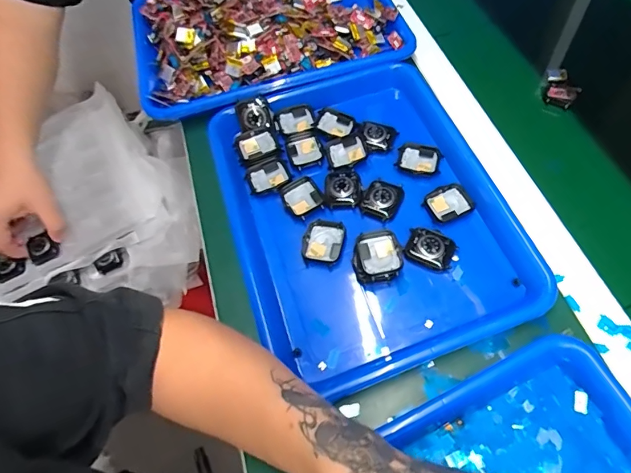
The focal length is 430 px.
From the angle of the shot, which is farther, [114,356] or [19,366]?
[114,356]

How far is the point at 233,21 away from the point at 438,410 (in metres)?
0.468

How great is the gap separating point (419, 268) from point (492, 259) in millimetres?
70

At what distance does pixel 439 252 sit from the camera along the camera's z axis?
1.259 ft

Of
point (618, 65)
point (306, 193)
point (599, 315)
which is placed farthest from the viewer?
point (618, 65)

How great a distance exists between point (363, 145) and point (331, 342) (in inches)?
8.39

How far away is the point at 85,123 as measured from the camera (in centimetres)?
76.6

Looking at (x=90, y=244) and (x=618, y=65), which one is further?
(x=618, y=65)

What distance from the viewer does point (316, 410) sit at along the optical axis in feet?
0.848

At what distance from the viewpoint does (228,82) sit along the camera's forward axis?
20.50 inches

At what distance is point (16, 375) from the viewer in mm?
276

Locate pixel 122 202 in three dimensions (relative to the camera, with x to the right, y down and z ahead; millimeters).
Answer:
(-282, -53, 672)

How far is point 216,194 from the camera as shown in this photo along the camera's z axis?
473 millimetres

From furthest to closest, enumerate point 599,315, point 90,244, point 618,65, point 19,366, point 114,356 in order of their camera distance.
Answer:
point 618,65
point 90,244
point 599,315
point 114,356
point 19,366

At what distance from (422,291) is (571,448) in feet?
0.531

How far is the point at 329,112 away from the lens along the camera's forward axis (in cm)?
48.2

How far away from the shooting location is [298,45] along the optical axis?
501 mm

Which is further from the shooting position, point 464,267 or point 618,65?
point 618,65

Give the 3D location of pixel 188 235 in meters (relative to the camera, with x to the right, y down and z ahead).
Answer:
(-0.185, -0.003, 0.665)

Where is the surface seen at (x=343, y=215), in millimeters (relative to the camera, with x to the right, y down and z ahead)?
(30, -22, 427)

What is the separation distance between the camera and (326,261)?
1.317 feet

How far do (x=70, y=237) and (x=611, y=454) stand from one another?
0.680 meters

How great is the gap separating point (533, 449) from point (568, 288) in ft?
0.474
